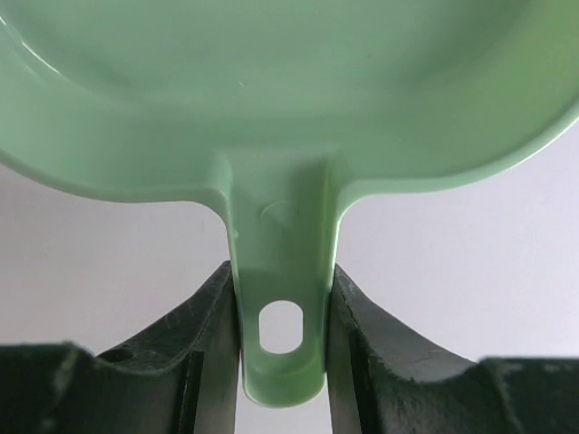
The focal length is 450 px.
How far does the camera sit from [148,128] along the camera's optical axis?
10.6 centimetres

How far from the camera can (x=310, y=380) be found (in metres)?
0.133

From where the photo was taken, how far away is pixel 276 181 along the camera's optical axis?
10.2 centimetres

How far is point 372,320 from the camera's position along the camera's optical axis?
93 mm

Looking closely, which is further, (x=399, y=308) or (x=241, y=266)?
(x=399, y=308)

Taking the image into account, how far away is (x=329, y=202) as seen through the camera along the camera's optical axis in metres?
0.103

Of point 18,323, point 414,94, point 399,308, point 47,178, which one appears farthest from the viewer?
point 399,308

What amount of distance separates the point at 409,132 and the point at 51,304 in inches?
9.16

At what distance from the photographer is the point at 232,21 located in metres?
0.107

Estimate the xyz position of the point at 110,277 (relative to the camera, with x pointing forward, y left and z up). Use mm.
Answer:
(257, 102, -35)

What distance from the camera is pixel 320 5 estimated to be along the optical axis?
0.348 ft

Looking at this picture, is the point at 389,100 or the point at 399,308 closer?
the point at 389,100

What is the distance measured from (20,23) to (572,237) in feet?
1.063

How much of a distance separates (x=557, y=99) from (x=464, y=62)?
0.079ft

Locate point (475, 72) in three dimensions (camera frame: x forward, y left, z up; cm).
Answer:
(10.6, -4.4, 3.4)

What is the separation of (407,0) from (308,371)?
0.103 meters

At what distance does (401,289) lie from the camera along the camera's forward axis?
0.294m

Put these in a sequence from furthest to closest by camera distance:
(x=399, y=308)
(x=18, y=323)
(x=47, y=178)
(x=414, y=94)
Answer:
1. (x=399, y=308)
2. (x=18, y=323)
3. (x=414, y=94)
4. (x=47, y=178)

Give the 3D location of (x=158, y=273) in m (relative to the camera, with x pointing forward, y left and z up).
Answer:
(0.259, 0.075, -0.032)

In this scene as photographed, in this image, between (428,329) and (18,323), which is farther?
(428,329)

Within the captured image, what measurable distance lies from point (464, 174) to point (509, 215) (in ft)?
0.728

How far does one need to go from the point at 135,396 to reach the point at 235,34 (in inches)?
3.48

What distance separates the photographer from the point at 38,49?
0.333 ft
